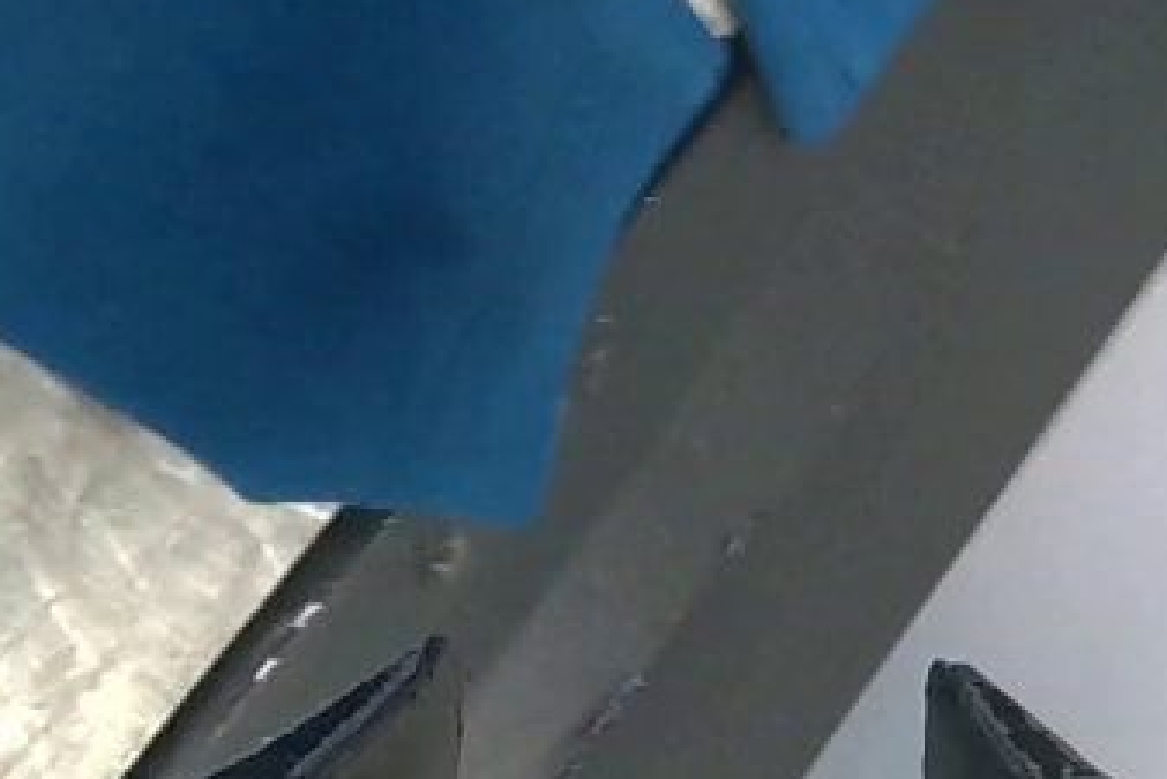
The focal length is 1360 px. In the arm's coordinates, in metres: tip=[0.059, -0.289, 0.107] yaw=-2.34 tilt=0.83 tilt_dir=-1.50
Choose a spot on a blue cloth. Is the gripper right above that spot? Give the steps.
Blue cloth: at (212, 29)
Where the gripper would land: (380, 500)
Gap right in the picture ≈ -0.019 m
Gap up in the picture ≈ 0.071 m
Picture right, in the arm's axes = (cos(yaw), sin(yaw)) = (cos(-2.34), sin(-2.34)) = (-0.696, -0.718)
Picture up, in the arm's axes = (-sin(yaw), cos(yaw)) = (0.718, -0.696)
Move = gap right · picture right + gap up · picture up = -0.019 · (-0.696, -0.718) + 0.071 · (0.718, -0.696) = (0.064, -0.036) m
Target = tip + move = (0.059, -0.289) + (0.064, -0.036) = (0.123, -0.325) m
Distance to move = √(0.064² + (-0.036)²) = 0.073 m
Lined up (within 0.02 m)? 0.073 ≥ 0.02, so no
